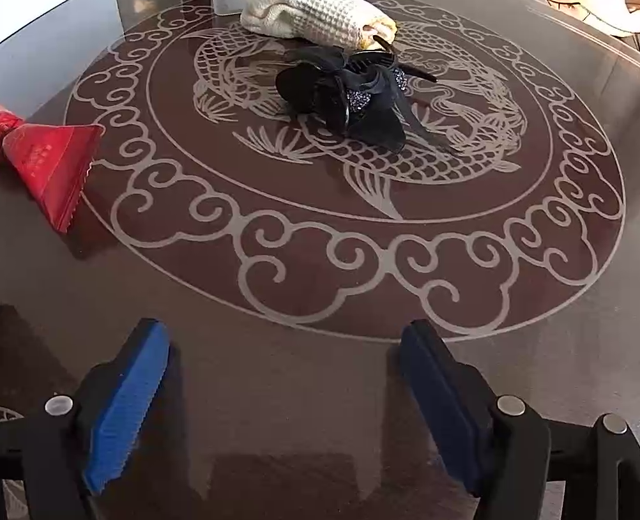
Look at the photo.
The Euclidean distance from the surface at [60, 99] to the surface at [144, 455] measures 21.2 cm.
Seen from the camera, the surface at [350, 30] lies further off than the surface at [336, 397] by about 8.3 cm.
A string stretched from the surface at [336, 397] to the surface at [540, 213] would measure 12.6 cm.
